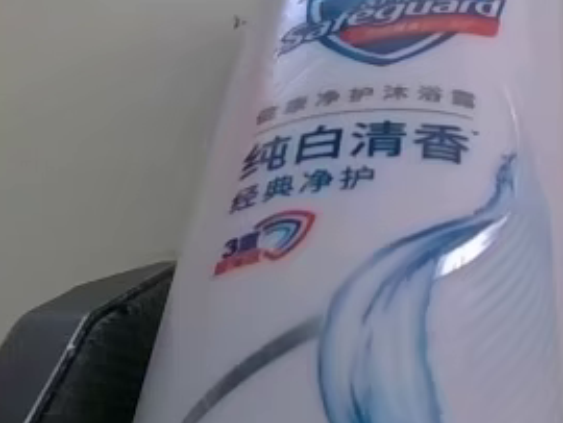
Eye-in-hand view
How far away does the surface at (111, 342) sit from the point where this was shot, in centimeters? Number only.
7.9
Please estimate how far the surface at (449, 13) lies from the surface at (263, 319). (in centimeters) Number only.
4.8
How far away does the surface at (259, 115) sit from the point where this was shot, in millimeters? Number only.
89
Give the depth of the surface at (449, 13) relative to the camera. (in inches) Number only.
3.8
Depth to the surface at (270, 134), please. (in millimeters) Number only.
86
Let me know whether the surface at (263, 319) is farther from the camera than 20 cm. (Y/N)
N
